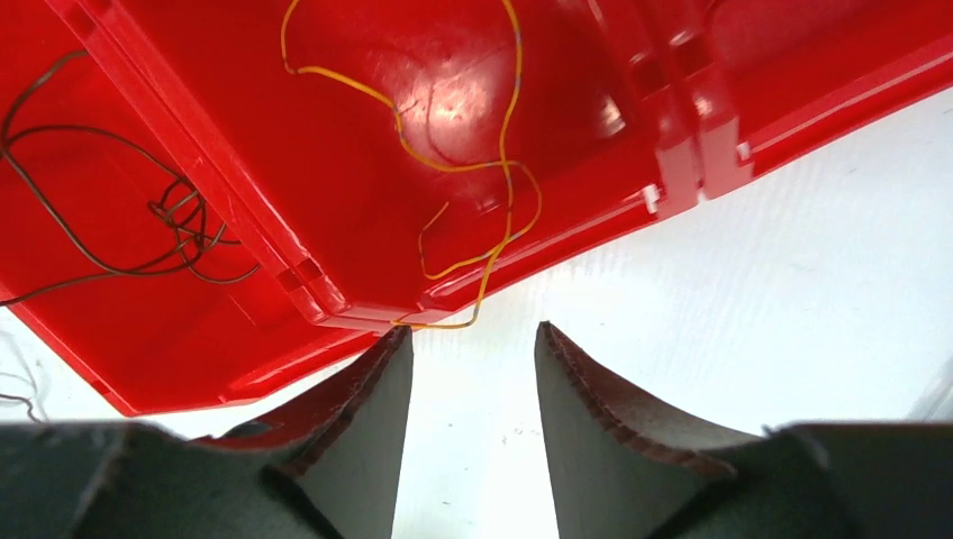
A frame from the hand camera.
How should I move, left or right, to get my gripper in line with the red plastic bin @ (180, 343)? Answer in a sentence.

To bring the tool in line with the red plastic bin @ (180, 343), nudge it left.

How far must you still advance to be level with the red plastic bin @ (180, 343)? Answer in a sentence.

The along-axis distance from the fingertips to the red plastic bin @ (180, 343) works out to 3.9 centimeters.

